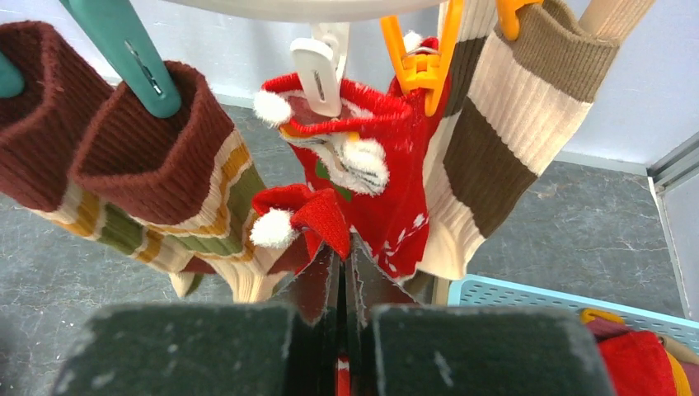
Where along the depth axis is the spot at (219, 283), counting from the camera?
(a) 41.2 centimeters
(b) 82.7 centimeters
(c) 165.9 centimeters

a

Please tell me the depth of the spot at (368, 76) as seen from the camera.
(a) 85.3 centimeters
(b) 47.4 centimeters

b

What's the z-distance of the spot at (360, 59) from the camera?
(a) 10.0 centimeters
(b) 4.7 centimeters
(c) 45.6 centimeters
(d) 21.3 centimeters

c

